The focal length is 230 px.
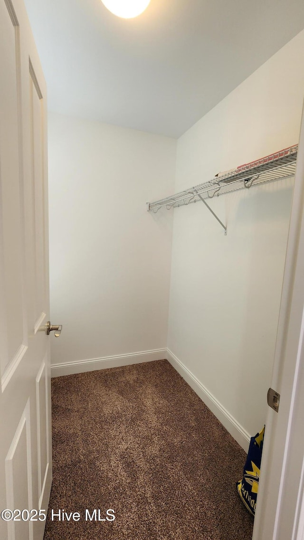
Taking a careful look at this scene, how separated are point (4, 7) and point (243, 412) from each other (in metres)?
2.13

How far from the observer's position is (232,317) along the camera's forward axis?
1654 millimetres

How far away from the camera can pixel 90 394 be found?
2.04m

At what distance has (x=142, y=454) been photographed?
149 cm

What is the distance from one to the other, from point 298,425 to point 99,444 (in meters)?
1.44

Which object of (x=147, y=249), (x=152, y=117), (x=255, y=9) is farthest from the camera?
(x=147, y=249)

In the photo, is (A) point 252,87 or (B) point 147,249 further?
(B) point 147,249

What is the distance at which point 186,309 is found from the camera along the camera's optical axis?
227cm

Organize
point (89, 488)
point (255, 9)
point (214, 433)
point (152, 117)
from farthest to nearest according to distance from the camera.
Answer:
1. point (152, 117)
2. point (214, 433)
3. point (89, 488)
4. point (255, 9)

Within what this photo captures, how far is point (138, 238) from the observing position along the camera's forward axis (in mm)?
2414

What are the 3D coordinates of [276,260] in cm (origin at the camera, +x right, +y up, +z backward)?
(71, 6, -131)

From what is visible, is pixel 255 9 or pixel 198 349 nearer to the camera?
pixel 255 9

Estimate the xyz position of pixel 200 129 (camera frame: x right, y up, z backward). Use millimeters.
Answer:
(423, 1233, -2010)

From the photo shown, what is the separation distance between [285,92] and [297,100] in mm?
116

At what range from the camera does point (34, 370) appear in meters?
0.85

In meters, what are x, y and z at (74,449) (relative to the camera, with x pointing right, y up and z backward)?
(-0.51, -1.17, -1.49)

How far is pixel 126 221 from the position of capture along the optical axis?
2.34m

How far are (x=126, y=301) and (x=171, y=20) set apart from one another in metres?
2.10

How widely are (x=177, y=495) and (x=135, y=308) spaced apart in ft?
5.01

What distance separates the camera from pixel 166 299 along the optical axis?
263cm

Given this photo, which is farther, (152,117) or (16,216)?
(152,117)

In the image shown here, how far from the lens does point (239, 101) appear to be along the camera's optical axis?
157 centimetres

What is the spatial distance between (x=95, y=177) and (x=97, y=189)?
112mm
